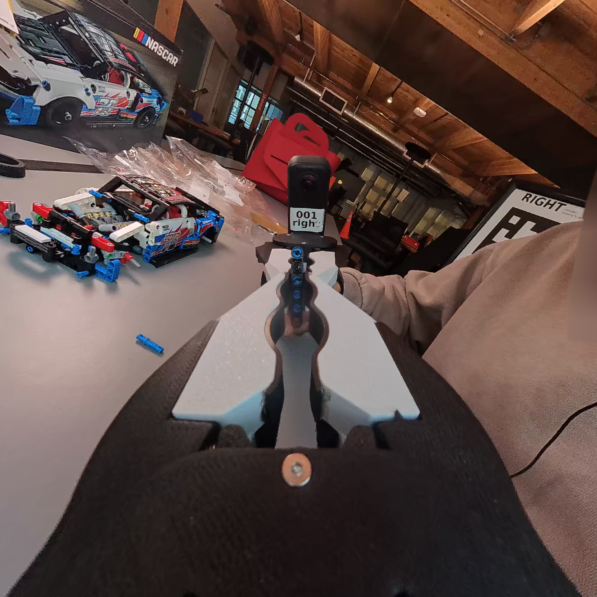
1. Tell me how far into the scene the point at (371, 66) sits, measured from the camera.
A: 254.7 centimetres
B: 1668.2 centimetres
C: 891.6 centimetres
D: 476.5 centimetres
D
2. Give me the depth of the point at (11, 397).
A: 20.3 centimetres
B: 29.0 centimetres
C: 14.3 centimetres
C
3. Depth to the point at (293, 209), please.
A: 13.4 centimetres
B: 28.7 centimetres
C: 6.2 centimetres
B
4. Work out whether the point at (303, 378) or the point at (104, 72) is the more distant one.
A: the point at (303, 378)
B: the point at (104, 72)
B
